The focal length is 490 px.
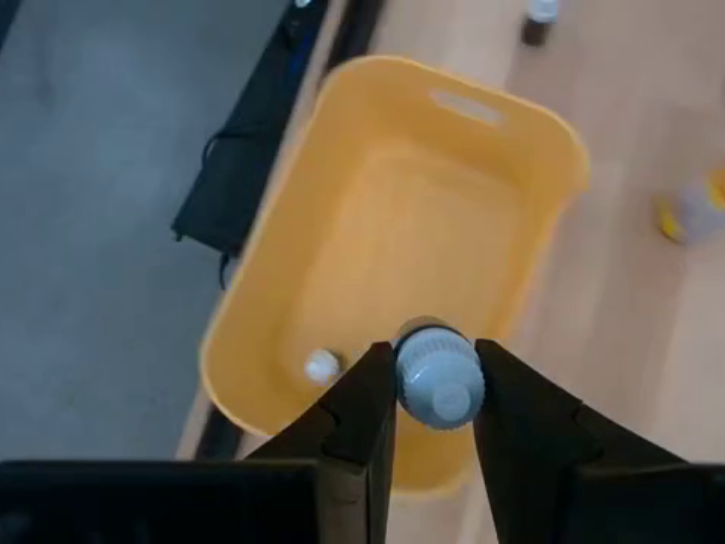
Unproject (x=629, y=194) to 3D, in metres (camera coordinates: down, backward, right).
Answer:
(-0.051, -0.307, 0.174)

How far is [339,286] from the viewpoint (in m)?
0.32

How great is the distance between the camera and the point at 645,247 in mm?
300

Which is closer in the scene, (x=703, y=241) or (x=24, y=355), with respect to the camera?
(x=703, y=241)

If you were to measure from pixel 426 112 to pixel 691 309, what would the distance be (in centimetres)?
20.3

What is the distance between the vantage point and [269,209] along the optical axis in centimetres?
24.6

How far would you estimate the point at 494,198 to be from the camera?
31.5 centimetres

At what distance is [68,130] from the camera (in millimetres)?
1327

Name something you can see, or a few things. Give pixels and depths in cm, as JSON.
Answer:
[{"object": "pale grey-blue cap", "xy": [437, 378], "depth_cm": 8.7}]

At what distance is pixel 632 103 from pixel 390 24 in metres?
0.17

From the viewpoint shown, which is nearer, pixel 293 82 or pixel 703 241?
pixel 703 241

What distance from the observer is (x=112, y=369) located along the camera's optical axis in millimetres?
1200

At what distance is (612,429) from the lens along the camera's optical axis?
64 mm

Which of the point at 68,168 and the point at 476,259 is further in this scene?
the point at 68,168

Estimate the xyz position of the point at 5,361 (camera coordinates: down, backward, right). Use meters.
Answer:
(0.220, -1.238, -0.871)

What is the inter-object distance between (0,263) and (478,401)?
1.52 m

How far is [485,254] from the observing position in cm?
31.0

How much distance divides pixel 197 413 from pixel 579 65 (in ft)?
1.13
